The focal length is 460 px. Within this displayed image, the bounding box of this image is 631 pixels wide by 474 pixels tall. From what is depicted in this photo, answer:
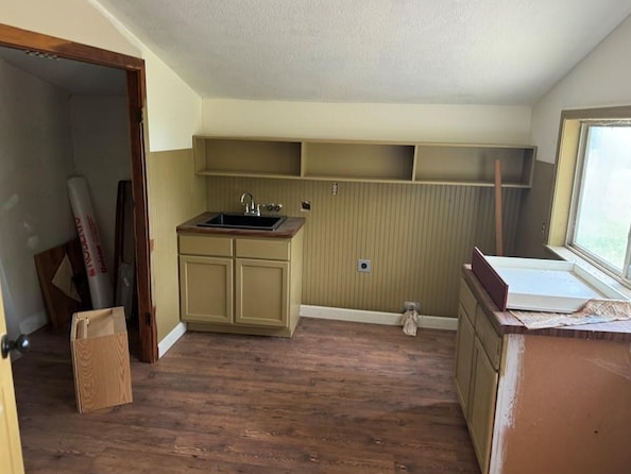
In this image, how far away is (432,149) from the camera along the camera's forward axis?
3595 millimetres

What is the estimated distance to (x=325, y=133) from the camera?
368 cm

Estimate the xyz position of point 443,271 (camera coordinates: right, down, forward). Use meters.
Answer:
(1.05, 0.28, 3.76)

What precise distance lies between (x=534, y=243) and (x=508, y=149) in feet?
2.58

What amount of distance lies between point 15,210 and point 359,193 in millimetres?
2564

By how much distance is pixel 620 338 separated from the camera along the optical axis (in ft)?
5.85

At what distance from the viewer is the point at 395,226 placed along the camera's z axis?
3.75 metres

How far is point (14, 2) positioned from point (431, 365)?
3.07 meters

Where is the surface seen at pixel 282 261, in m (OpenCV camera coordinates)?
(-0.24, 0.18, 3.37)

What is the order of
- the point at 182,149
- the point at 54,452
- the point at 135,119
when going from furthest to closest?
the point at 182,149 > the point at 135,119 > the point at 54,452

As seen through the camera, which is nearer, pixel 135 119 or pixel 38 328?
pixel 135 119

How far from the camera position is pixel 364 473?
2205mm

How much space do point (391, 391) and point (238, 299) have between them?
131cm

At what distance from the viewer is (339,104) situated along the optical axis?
362 cm

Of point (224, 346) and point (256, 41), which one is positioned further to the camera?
point (224, 346)

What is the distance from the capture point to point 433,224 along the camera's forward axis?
12.1ft

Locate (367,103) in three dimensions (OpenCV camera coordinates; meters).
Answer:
(0.41, -1.05, 3.59)

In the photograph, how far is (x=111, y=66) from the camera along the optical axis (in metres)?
2.51

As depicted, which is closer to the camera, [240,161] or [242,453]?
[242,453]

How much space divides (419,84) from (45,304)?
332 cm

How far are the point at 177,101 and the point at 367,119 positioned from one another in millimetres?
1435

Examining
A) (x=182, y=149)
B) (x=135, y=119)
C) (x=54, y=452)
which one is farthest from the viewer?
(x=182, y=149)

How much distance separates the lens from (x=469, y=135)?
3526 mm
